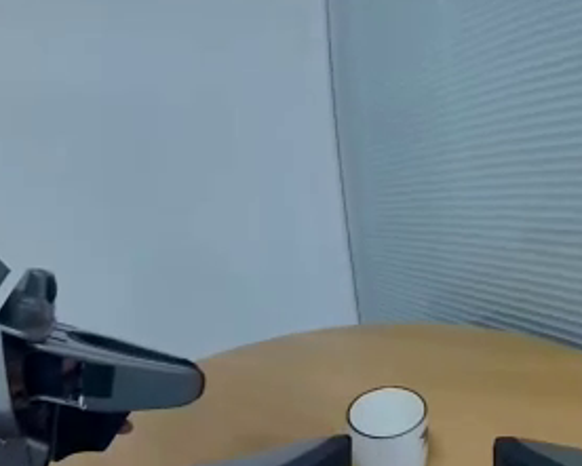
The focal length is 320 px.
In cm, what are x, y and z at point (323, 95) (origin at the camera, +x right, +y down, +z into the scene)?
(8.7, -45.6, 106.1)

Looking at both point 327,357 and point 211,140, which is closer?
point 327,357

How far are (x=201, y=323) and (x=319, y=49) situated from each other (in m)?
0.93

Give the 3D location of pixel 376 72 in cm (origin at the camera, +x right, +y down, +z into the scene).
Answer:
(20.7, -45.1, 84.1)

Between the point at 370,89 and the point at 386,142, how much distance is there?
0.17 metres

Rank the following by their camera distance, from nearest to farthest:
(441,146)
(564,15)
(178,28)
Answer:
(564,15), (441,146), (178,28)

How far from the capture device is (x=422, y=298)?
795 millimetres

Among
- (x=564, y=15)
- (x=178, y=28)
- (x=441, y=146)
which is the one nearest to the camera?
(x=564, y=15)

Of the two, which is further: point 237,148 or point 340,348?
point 237,148

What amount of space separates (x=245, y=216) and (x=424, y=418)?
0.84 metres

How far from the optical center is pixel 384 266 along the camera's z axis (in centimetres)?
93.9

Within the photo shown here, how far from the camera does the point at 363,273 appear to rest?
1059 mm

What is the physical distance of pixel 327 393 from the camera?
0.46m

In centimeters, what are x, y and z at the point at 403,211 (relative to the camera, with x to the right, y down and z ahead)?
(29.1, -6.1, 81.5)

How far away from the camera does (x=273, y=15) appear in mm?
986

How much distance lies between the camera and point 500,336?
493 mm

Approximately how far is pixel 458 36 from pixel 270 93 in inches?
23.15

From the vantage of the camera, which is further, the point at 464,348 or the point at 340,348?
the point at 340,348

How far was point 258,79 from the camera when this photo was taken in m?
0.99

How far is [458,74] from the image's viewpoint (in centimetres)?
58.4

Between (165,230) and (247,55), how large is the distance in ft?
1.81

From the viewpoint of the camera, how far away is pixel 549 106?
1.330ft

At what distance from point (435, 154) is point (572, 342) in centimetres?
50.9
